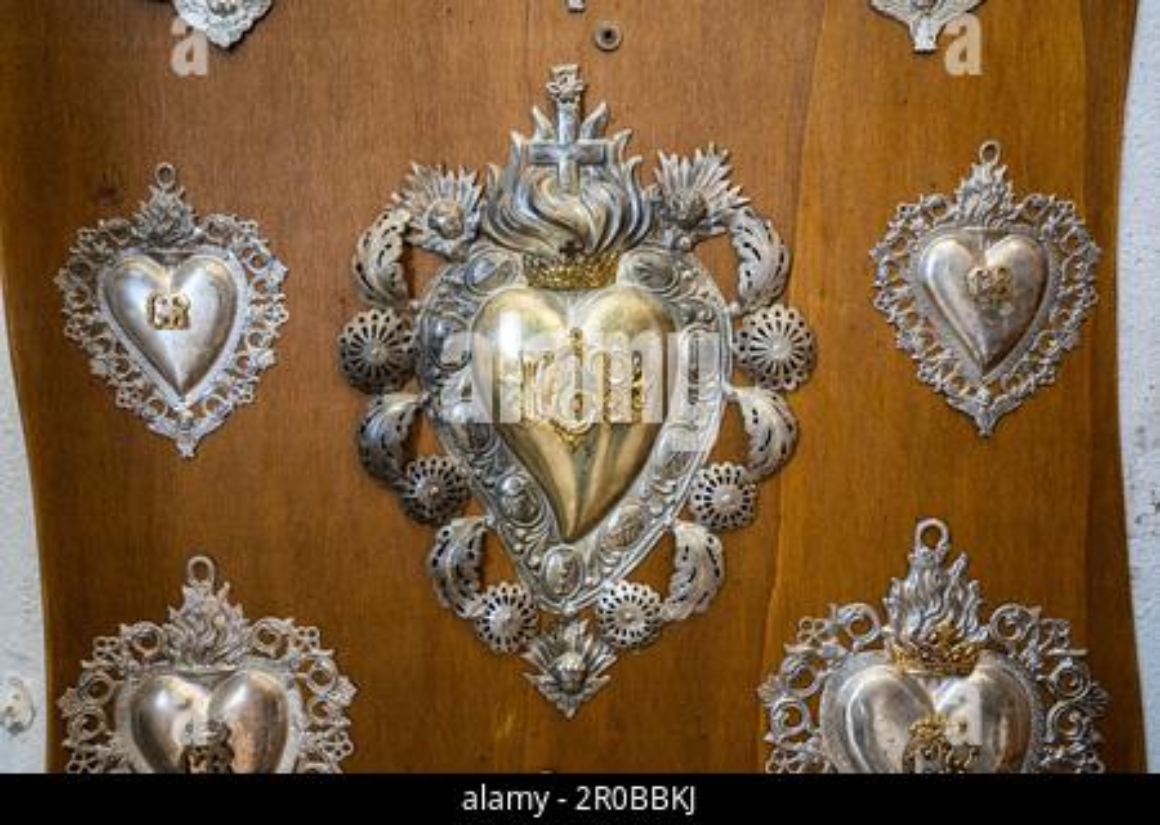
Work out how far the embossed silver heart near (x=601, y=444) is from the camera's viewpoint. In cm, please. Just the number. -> 87.5
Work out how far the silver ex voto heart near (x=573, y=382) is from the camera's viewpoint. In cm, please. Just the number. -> 87.0
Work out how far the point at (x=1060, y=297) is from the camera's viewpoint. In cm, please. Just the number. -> 88.3
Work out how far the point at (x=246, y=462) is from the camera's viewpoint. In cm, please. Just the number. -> 88.2
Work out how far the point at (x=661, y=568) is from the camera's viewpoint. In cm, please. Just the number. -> 88.6
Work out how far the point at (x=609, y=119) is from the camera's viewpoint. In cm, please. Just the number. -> 87.3
